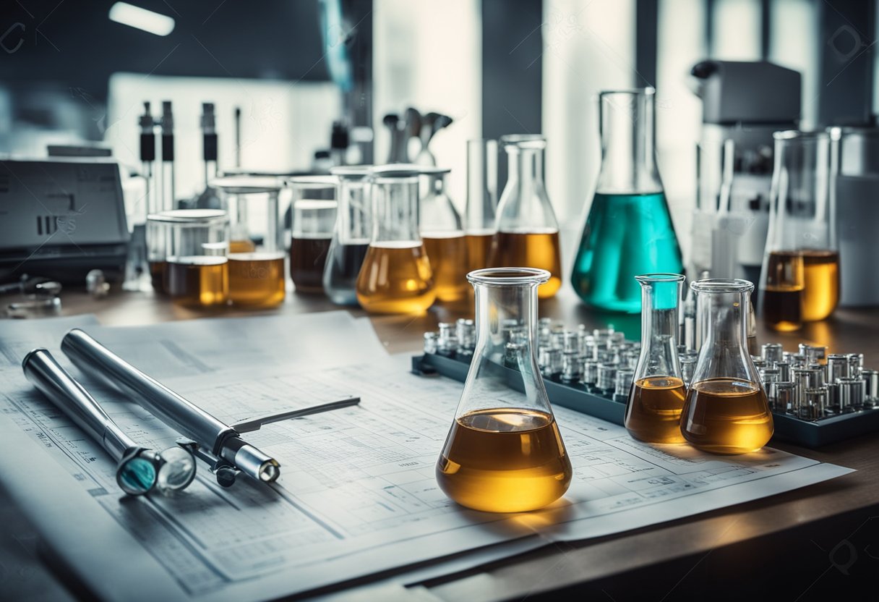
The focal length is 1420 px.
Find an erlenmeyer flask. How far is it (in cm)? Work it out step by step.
Position in the image: (499, 414)
Endpoints: (503, 511), (507, 268)
Span in the image = √((507 - 503)² + (511 - 268)²) = 243 px
Actual span ≈ 14.0 cm
Depth = focal length × actual span / span in the image = 1420 × 14.0 / 243 = 81.8 cm
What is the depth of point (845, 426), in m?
0.935
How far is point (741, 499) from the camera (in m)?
0.824
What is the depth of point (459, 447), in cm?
82.3
